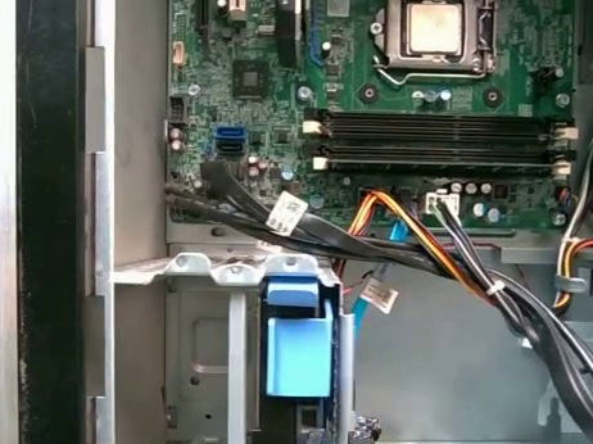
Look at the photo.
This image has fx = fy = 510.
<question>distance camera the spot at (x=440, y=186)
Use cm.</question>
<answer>The spot at (x=440, y=186) sits about 30.4 cm away.</answer>
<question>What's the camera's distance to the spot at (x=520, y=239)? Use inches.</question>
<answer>12.5 in, roughly.</answer>
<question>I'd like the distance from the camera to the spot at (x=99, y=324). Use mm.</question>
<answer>Depth: 156 mm.</answer>
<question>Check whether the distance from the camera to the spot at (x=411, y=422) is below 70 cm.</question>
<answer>yes</answer>
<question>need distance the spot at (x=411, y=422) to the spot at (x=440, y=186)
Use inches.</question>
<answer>6.1 in</answer>
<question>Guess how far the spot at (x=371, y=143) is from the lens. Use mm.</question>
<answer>The camera is 302 mm from the spot at (x=371, y=143).</answer>
